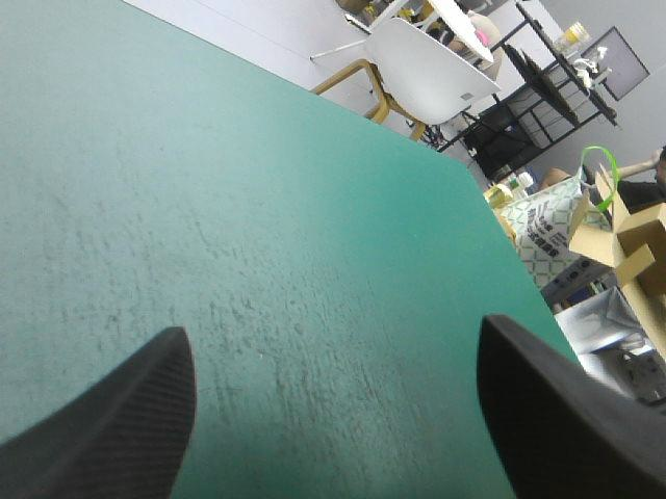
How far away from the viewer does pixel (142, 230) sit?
321 millimeters
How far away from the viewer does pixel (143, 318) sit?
289 millimeters
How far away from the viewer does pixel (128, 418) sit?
86 millimeters
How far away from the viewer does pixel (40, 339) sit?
245 millimeters
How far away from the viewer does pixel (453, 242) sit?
667 millimeters
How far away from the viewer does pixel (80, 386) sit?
247 millimeters
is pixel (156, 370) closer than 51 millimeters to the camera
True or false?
False
